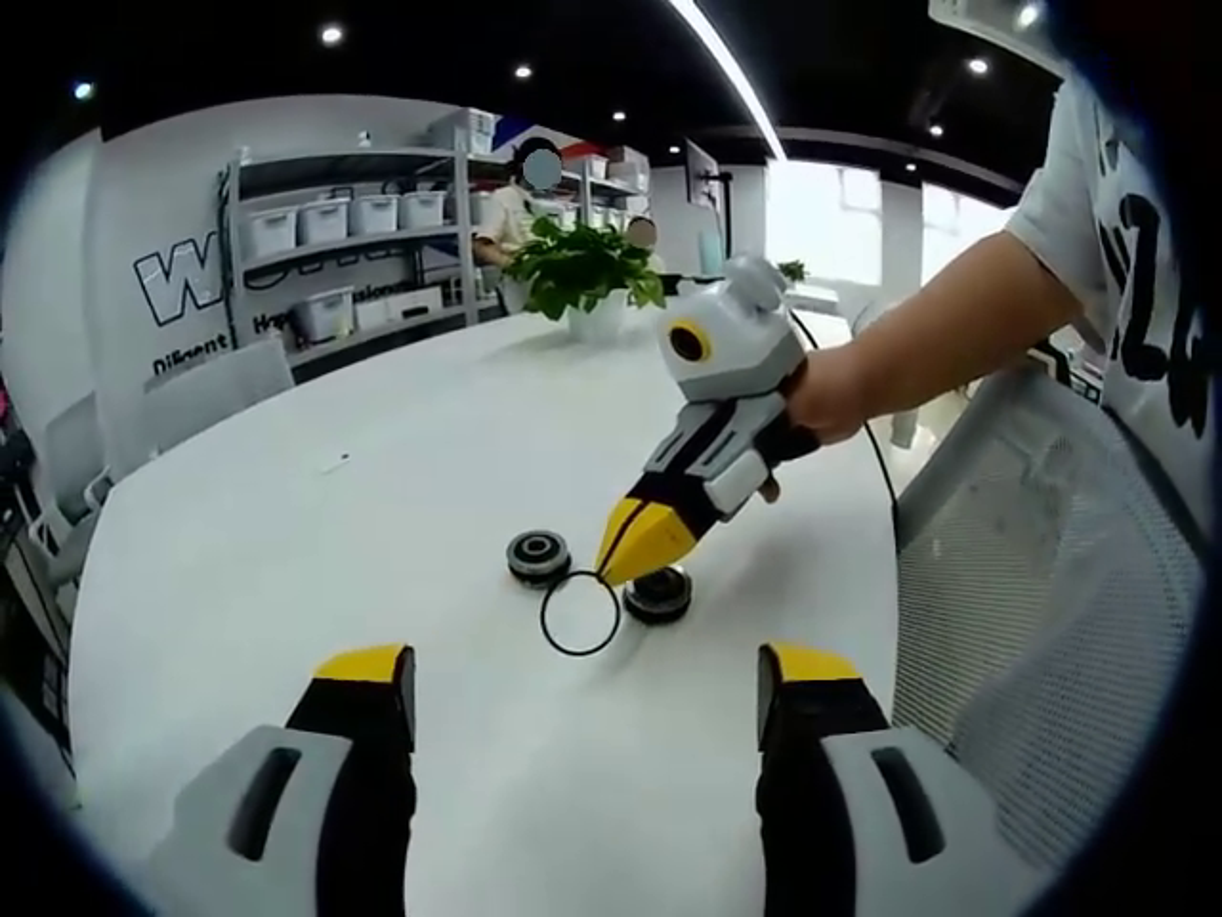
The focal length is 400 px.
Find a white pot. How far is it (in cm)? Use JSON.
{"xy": [596, 325], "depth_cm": 88.4}
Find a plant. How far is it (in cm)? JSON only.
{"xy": [575, 266], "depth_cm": 79.3}
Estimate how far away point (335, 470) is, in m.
0.409
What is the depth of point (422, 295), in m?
2.366
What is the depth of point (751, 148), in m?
4.101
